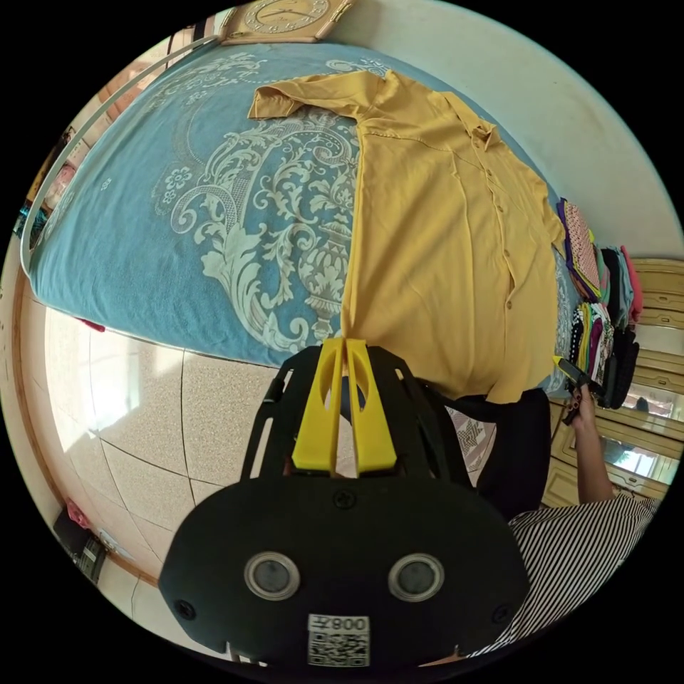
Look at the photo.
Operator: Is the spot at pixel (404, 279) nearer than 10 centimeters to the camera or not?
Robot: No.
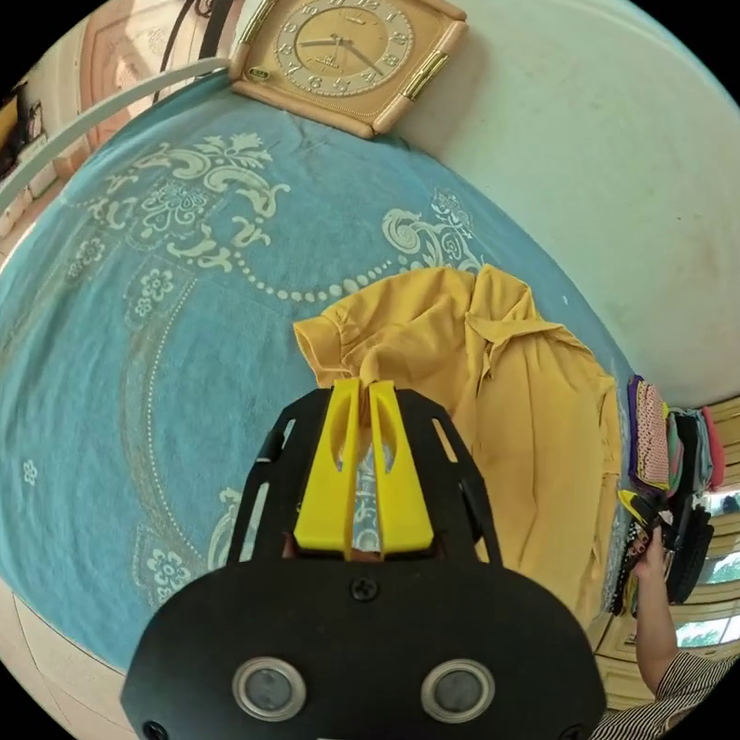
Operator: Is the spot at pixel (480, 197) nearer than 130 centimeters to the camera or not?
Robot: Yes.
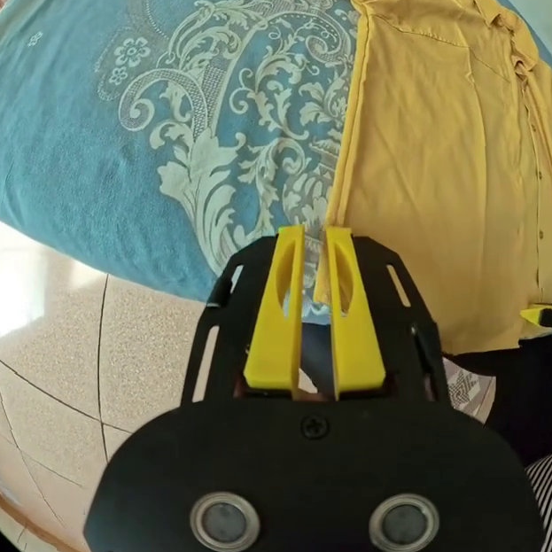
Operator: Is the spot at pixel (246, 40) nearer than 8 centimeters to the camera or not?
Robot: No.
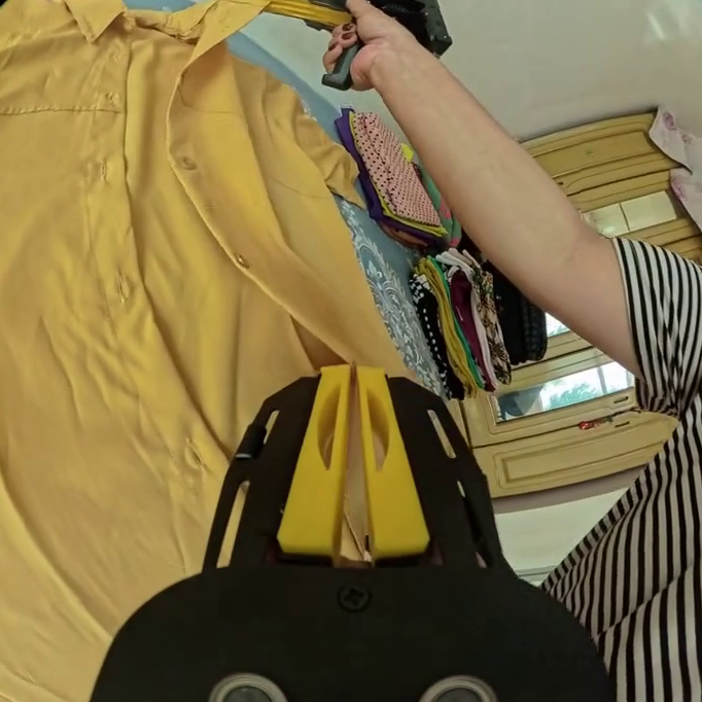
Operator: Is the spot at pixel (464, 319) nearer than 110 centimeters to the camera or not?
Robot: Yes.
